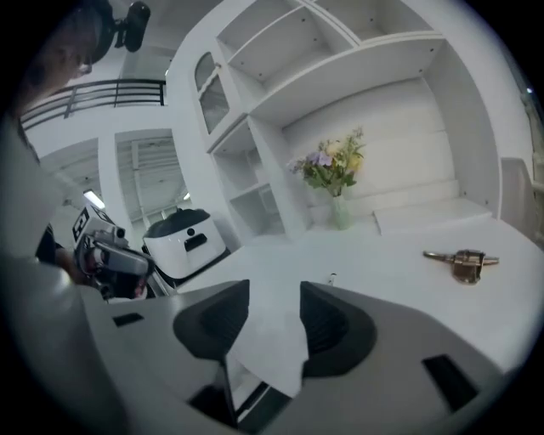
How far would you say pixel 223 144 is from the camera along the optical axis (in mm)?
505

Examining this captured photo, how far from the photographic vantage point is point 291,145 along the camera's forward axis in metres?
0.571

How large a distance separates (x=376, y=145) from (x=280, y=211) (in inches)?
18.31

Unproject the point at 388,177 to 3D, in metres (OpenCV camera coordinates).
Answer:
(0.457, -0.157, 0.392)

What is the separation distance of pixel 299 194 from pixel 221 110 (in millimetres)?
498

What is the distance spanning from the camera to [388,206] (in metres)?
0.419

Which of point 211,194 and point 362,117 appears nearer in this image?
point 362,117

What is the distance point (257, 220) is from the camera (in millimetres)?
720

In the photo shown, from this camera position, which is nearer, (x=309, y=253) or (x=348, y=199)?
(x=309, y=253)

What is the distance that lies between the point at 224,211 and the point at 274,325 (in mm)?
1035

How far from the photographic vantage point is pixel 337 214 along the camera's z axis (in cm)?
43.7

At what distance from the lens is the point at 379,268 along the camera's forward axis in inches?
8.23

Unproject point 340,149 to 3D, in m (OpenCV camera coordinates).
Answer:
(0.199, -0.201, 0.328)

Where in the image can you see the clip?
(459, 262)

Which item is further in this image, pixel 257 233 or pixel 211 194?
pixel 211 194

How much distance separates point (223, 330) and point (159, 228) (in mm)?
912

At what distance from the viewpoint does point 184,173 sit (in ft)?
4.527

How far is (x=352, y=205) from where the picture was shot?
50.3 cm
